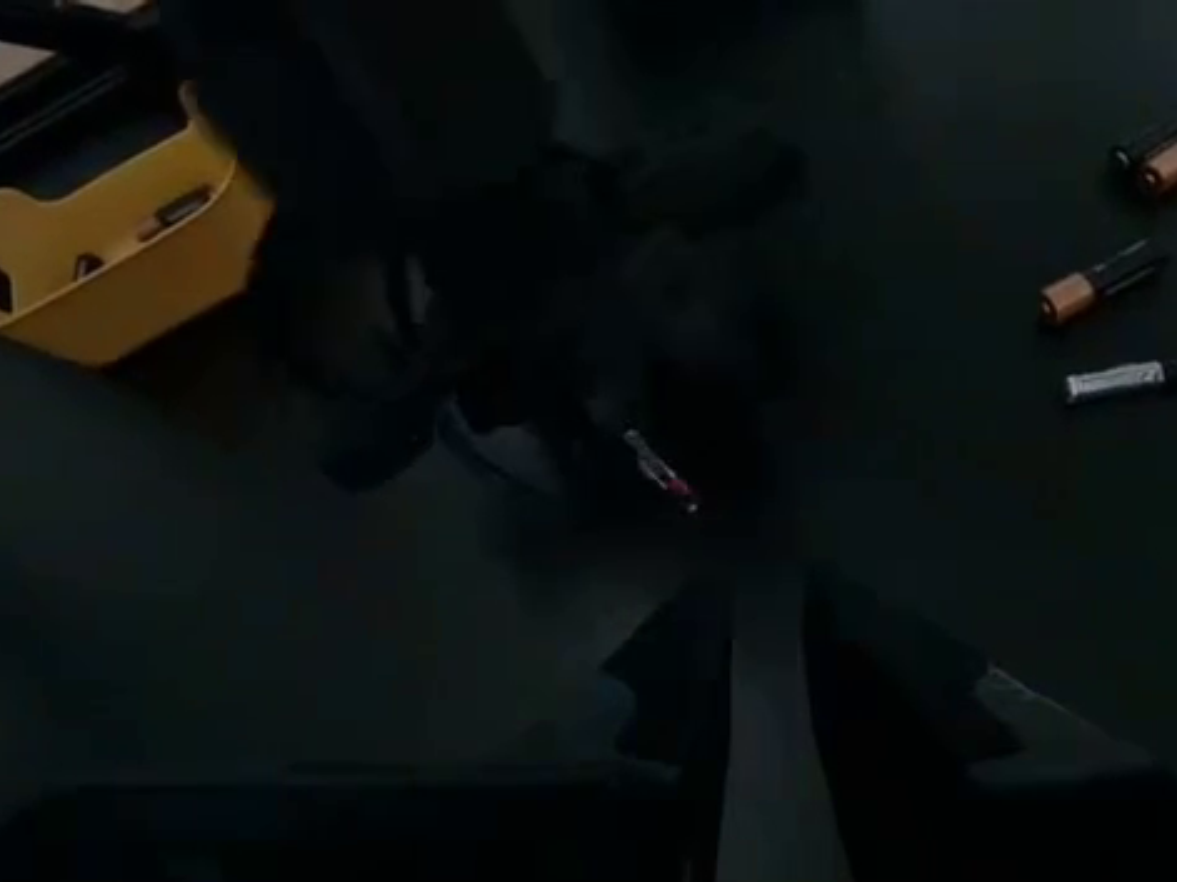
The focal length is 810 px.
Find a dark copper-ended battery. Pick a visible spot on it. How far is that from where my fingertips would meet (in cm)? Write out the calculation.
Where the fingertips would meet: pixel (762, 591), depth ≈ 10.9 cm
Dark copper-ended battery: pixel (1090, 286), depth ≈ 30.0 cm
Ahead = object depth − fingertip depth = 30.0 − 10.9 = 19.1 cm
Right of the fingertips ≈ 14.1 cm
Down from the fingertips ≈ -8.1 cm
Distance = √(ahead² + right² + down²) = √(19.1² + 14.1² + (-8.1)²) = 25.1 cm
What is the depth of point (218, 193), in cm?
37.9
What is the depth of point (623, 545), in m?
0.318
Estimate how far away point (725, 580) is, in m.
0.302
